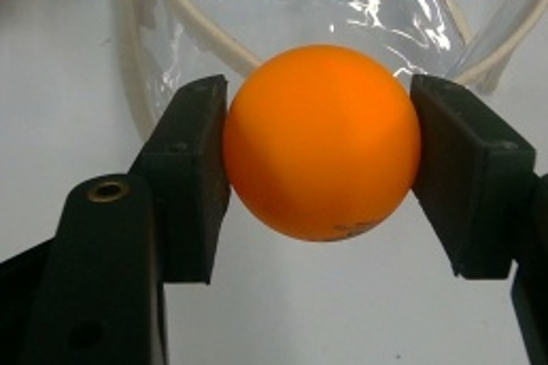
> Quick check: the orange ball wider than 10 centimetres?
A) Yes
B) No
B) No
